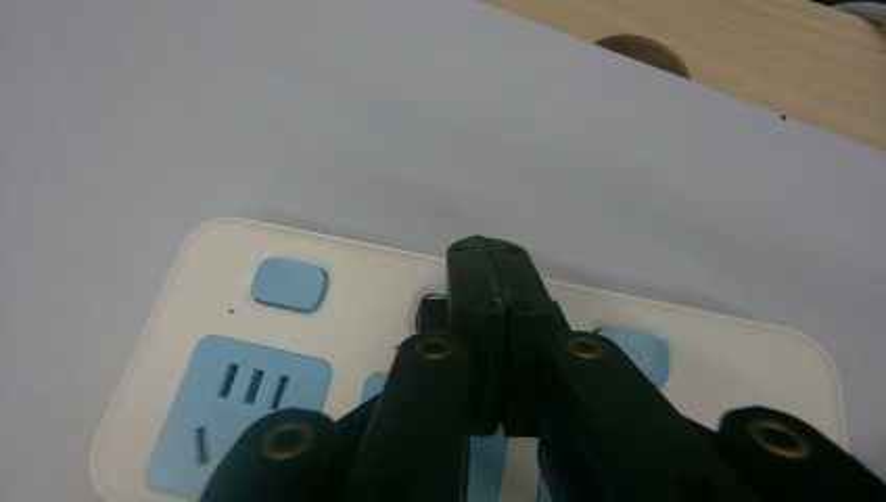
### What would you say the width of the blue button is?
About 0.5 inches across.

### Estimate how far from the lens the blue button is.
Maybe 4.4 inches.

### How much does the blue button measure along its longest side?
around 0.7 inches

